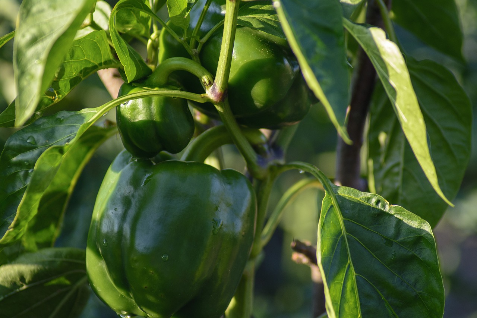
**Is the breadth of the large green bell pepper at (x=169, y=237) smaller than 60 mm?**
No.

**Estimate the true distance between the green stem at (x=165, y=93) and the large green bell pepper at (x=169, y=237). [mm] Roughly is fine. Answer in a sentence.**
The vector from the green stem at (x=165, y=93) to the large green bell pepper at (x=169, y=237) has a length of 74 mm.

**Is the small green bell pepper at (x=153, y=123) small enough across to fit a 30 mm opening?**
No.

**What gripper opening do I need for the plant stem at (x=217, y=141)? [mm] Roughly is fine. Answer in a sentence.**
Measured across, the plant stem at (x=217, y=141) comes to 12 mm.

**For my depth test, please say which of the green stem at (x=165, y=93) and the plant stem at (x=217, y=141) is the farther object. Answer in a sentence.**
Ranking the green stem at (x=165, y=93) and the plant stem at (x=217, y=141) by depth, the farther comes out as the plant stem.

